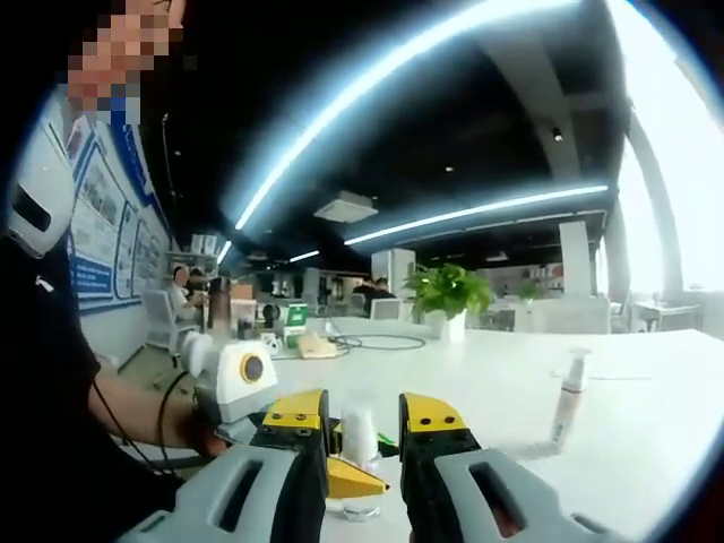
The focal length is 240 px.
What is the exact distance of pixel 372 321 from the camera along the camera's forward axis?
160.8 cm

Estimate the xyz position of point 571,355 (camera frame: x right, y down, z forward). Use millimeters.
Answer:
(584, 223, 499)

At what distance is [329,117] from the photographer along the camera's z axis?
177.4 cm

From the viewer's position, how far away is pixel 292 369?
53.6cm

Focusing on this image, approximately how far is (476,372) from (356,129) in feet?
8.64

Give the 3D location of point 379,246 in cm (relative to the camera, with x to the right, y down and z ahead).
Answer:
(15.4, -81.2, 569.2)

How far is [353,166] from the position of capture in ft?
9.76

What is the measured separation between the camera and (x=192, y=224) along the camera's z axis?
387.3cm

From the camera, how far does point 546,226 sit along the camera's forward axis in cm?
407.8

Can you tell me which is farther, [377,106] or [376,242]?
[376,242]

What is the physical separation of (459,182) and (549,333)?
2.81m

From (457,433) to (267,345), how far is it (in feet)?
2.20

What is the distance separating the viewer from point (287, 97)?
171.4 cm

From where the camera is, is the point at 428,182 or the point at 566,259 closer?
the point at 428,182

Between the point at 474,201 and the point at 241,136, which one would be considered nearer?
the point at 241,136

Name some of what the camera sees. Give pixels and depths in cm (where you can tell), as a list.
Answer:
- spray bottle [569,396]
- potted plant [448,292]: 84.6 cm
- covered bottle [361,436]

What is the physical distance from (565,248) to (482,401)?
206.01 inches

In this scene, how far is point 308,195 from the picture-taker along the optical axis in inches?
143.63
